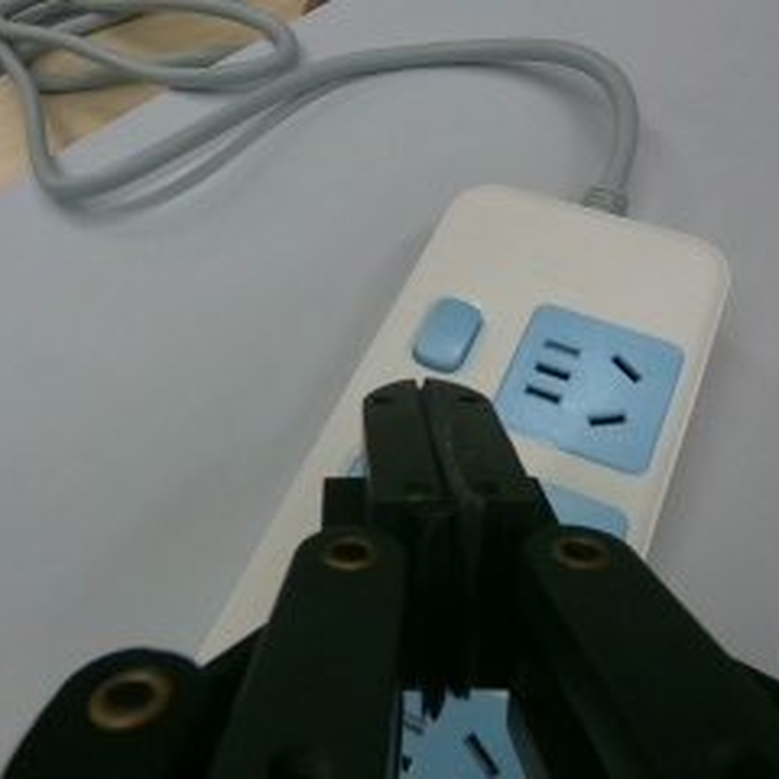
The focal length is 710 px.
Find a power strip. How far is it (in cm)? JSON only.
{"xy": [585, 293], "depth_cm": 16.7}
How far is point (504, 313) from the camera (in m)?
0.168
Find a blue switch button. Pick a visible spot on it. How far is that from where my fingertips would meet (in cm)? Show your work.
Where the fingertips would meet: at (423, 436), depth ≈ 11.4 cm
Blue switch button: at (446, 335), depth ≈ 16.4 cm
Ahead = object depth − fingertip depth = 16.4 − 11.4 = 5.0 cm
Right of the fingertips ≈ 1.0 cm
Down from the fingertips ≈ -2.0 cm
Total distance = √(ahead² + right² + down²) = √(5.0² + 1.0² + (-2.0)²) = 5.5 cm
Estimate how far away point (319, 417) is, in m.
0.193
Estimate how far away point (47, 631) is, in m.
0.171
